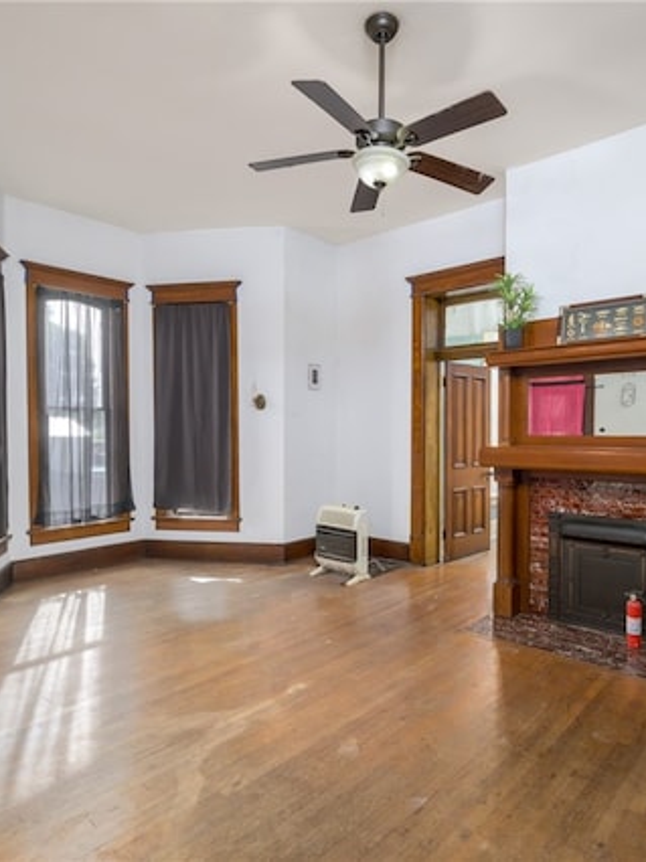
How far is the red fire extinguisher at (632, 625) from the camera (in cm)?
337.3
